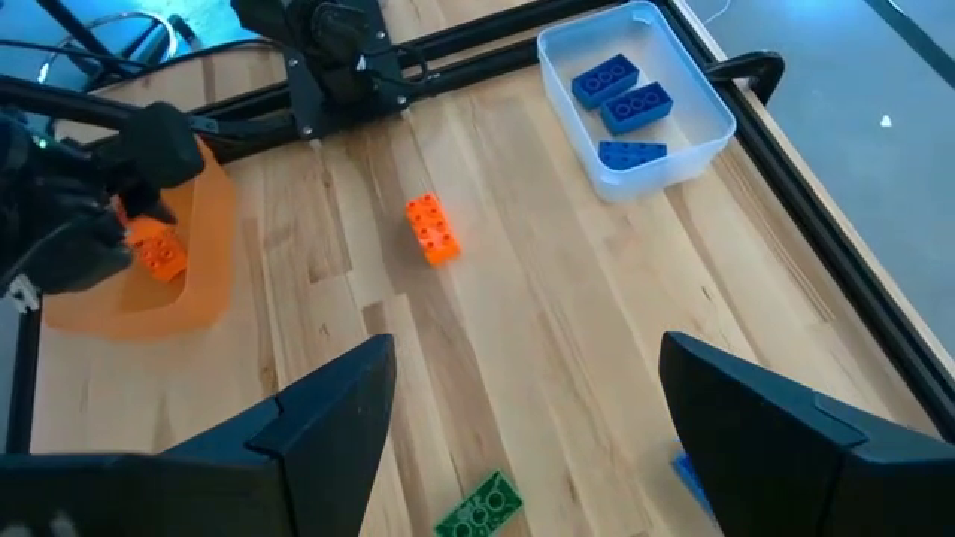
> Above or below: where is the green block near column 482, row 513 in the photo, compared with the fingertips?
below
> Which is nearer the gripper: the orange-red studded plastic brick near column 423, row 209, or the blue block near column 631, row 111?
orange-red studded plastic brick
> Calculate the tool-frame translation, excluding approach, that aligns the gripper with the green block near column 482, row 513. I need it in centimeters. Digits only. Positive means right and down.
[-1.4, +23.9]
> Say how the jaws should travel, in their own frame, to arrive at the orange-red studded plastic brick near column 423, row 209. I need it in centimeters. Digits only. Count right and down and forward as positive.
[-7.2, +5.3, +35.7]
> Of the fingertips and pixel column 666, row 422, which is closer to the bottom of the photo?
pixel column 666, row 422
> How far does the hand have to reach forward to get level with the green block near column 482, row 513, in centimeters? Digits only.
17.5
